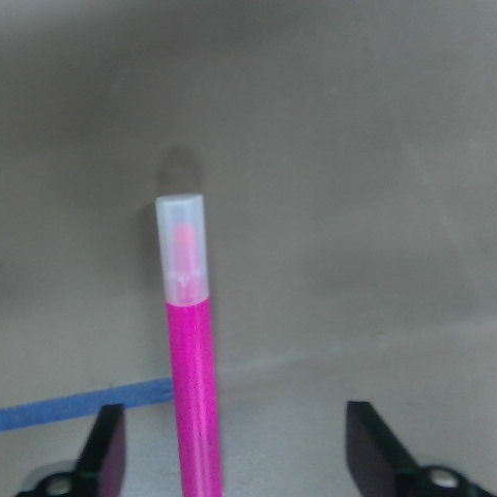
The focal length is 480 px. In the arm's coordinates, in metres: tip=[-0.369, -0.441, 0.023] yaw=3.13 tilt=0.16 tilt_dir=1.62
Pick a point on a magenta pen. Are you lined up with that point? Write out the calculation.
Magenta pen: at (180, 217)
Spot straight below the gripper: (226, 374)
Offset right in the image ≈ -0.017 m
Offset up in the image ≈ 0.065 m
Image right, in the arm's axes = (cos(yaw), sin(yaw)) = (cos(3.13), sin(3.13)) = (-1.000, 0.012)
Image up, in the arm's axes = (-sin(yaw), cos(yaw)) = (-0.012, -1.000)
Move = offset right × image right + offset up × image up = -0.017 × (-1.000, 0.012) + 0.065 × (-0.012, -1.000) = (0.016, -0.065) m
New position = tip + move = (-0.369, -0.441) + (0.016, -0.065) = (-0.353, -0.506) m
Length of the move = √(0.016² + (-0.065)²) = 0.067 m
Lined up (within 0.02 m)? 0.067 ≥ 0.02, so no
